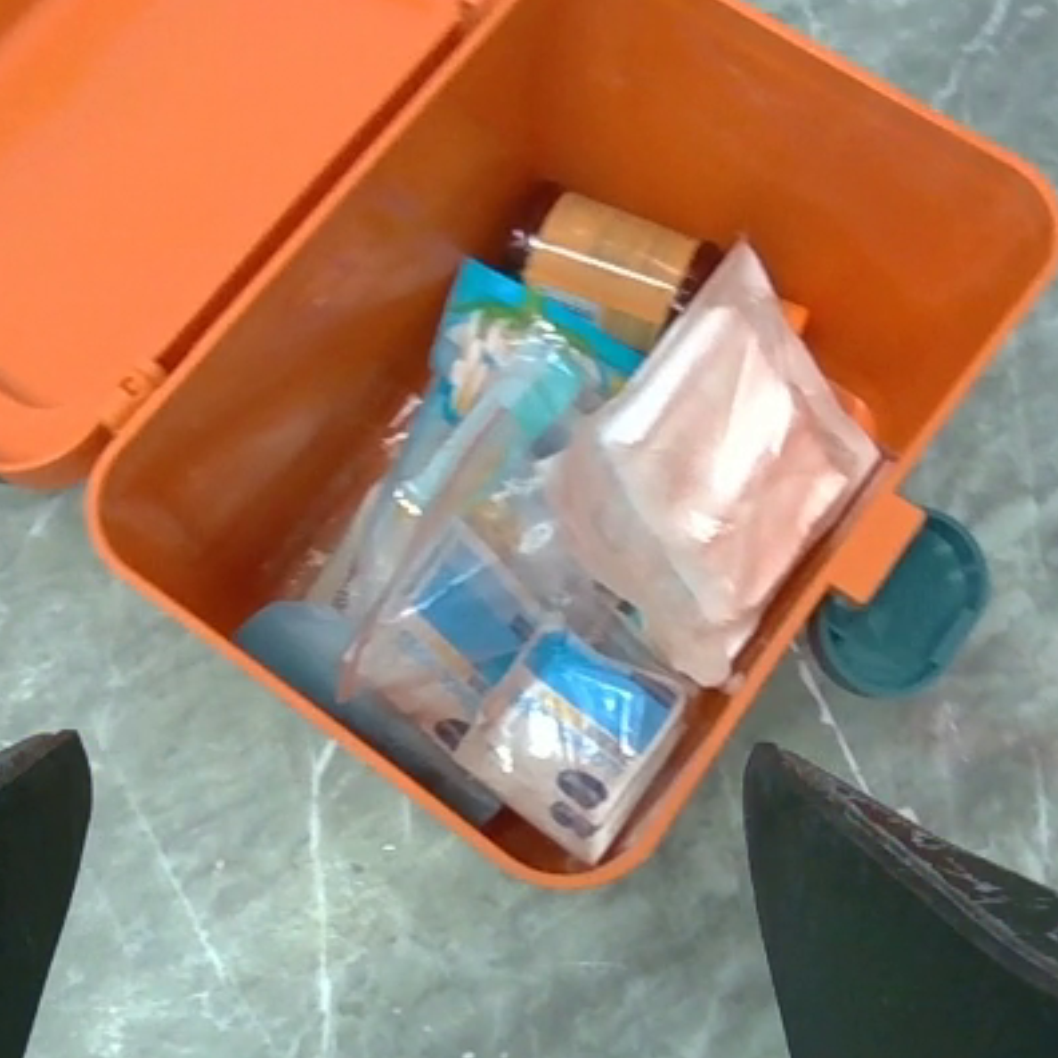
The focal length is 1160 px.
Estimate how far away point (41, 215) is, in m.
0.341
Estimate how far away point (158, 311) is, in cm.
31.8
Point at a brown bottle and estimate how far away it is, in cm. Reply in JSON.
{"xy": [623, 268], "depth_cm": 37.2}
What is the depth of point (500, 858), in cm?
24.7
